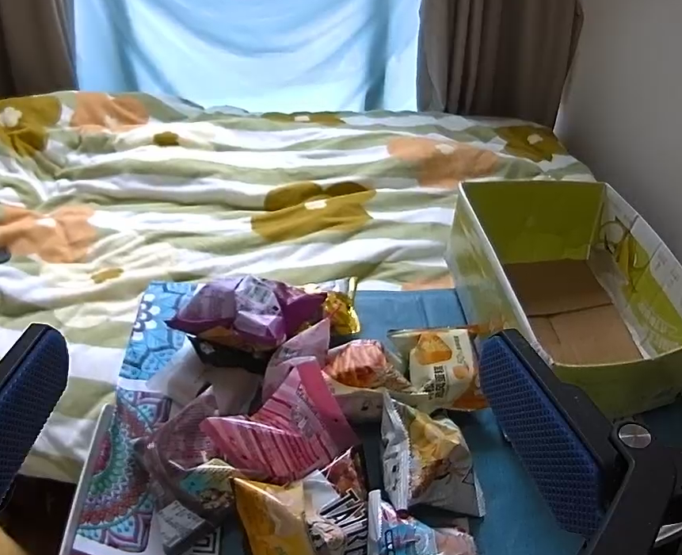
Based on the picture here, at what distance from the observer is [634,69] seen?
3.596 feet

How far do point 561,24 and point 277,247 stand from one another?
1199 mm

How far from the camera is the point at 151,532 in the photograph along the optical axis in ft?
1.25

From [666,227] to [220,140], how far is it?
4.053 feet

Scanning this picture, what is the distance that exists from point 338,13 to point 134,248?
107.1 cm

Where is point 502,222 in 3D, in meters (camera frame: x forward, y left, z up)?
(0.650, -0.225, 0.070)

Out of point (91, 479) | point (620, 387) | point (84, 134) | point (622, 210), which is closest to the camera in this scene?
point (91, 479)

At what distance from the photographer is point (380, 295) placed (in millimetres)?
651

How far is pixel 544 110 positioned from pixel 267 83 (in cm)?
99.4

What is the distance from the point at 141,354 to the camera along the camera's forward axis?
21.03 inches

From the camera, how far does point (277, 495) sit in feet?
1.17

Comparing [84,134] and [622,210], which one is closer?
[622,210]

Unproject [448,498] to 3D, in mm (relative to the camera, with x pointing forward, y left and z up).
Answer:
(398, -99, -198)

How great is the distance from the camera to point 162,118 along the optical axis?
137.1 cm

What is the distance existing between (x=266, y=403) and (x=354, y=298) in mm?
245

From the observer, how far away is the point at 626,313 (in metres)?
0.59

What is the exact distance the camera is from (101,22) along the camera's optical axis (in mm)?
1357

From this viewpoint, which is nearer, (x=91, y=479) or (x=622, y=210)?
(x=91, y=479)

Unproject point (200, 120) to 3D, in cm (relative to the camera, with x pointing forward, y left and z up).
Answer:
(137.2, 42.2, 47.0)

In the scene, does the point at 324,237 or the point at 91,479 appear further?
the point at 324,237

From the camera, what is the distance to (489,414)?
0.51 meters

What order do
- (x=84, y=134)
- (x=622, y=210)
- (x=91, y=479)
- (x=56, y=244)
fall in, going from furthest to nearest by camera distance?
(x=84, y=134) > (x=56, y=244) > (x=622, y=210) > (x=91, y=479)

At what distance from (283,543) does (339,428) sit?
0.13 meters
